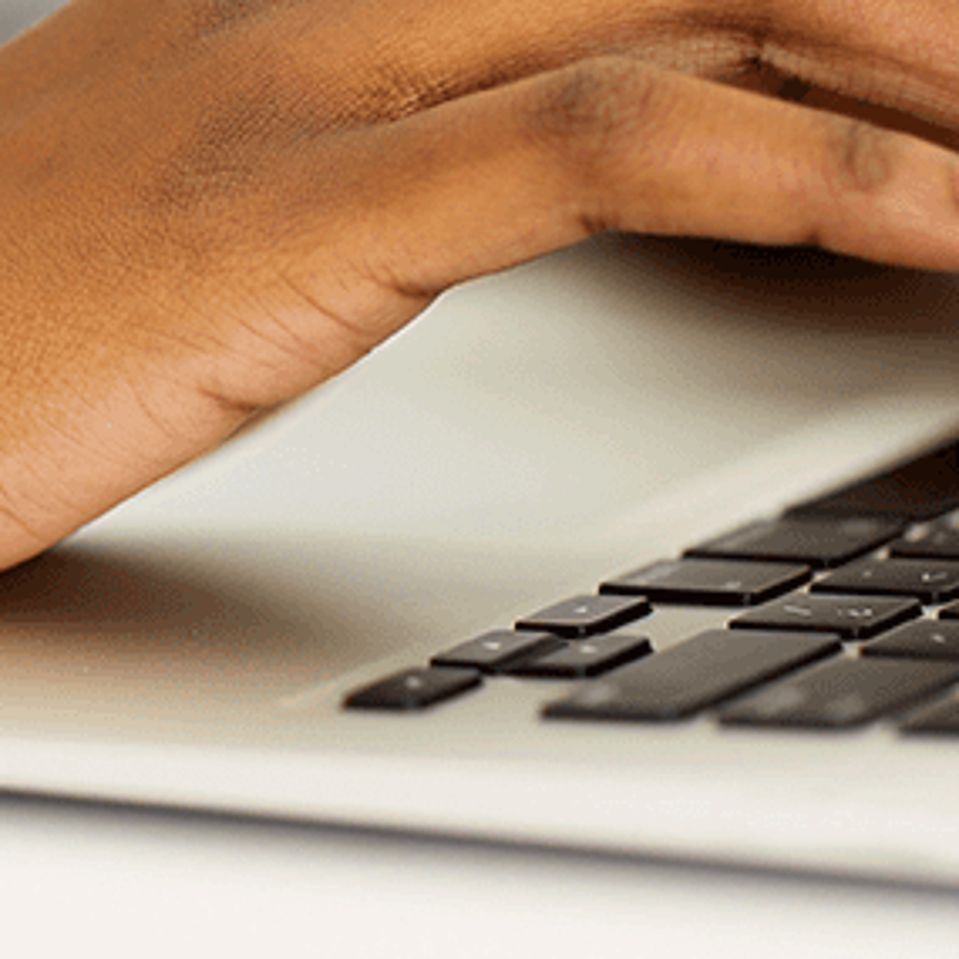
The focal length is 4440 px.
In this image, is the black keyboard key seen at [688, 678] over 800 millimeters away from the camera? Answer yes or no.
no
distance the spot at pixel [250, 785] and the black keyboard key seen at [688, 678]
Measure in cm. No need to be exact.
5 centimeters
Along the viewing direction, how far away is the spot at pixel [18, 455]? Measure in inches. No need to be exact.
21 inches
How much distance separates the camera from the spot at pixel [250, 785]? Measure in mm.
481 millimeters
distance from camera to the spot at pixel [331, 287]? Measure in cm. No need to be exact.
53 centimeters
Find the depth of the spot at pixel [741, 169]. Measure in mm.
505 millimeters
